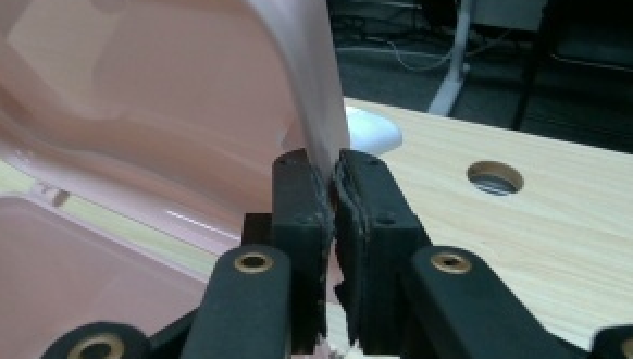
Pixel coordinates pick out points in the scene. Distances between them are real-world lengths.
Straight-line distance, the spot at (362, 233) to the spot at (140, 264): 17.5 centimetres.
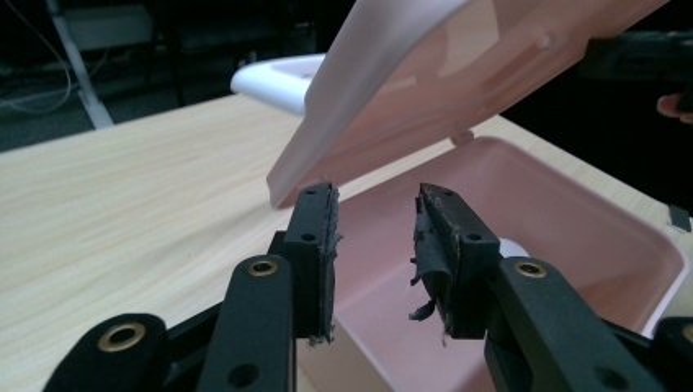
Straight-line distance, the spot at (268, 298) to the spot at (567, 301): 5.1 centimetres.
